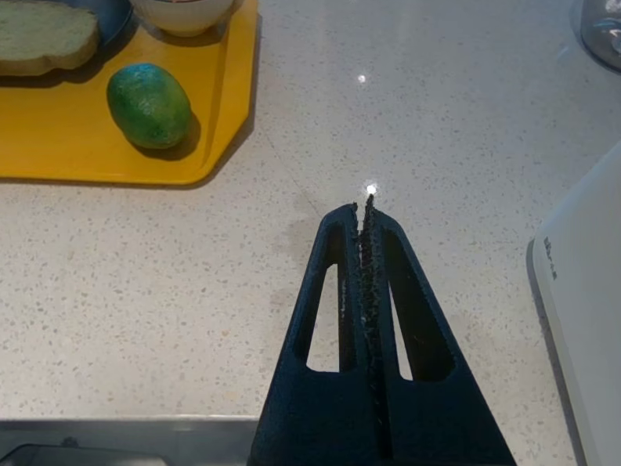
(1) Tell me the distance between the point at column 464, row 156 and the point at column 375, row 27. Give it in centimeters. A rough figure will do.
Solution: 18
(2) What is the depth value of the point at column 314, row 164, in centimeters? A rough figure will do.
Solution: 44
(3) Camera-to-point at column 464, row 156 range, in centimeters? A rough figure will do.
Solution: 45
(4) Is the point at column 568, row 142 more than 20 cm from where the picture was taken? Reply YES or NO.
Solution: YES
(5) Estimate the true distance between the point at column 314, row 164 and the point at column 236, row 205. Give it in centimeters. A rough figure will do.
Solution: 8
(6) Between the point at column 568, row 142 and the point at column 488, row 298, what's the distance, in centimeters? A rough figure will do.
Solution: 19
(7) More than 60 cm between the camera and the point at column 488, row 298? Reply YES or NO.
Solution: NO
